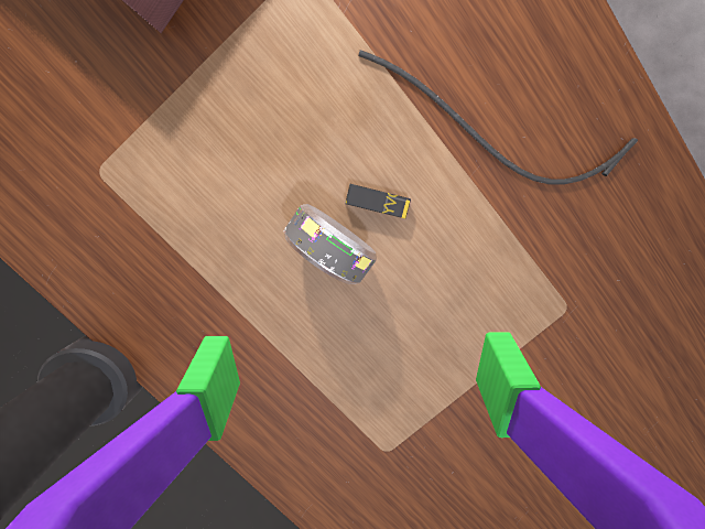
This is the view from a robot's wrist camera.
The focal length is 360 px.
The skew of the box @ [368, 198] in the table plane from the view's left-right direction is 14 deg.
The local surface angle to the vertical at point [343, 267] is 68 deg.
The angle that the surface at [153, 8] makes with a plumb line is 0 deg.
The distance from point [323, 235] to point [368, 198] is 3in.
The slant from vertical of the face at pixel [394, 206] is 90 deg.
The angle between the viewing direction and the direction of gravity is 13 deg.
